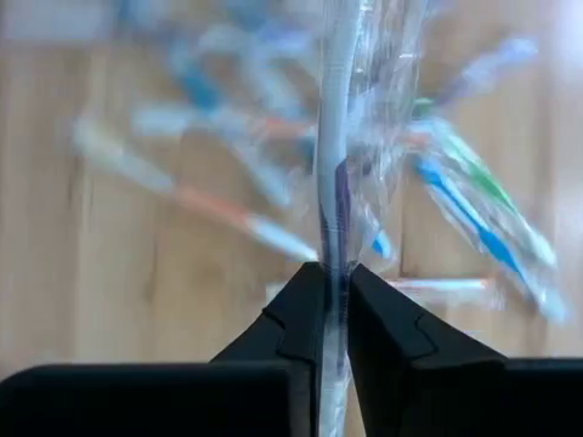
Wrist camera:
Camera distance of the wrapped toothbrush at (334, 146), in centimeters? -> 9.2cm.
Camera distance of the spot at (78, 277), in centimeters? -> 24.9cm.
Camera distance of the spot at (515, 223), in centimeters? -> 30.6cm.
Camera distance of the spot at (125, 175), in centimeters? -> 25.2cm.
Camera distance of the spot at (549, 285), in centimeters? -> 32.2cm.
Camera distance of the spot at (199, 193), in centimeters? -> 26.2cm.
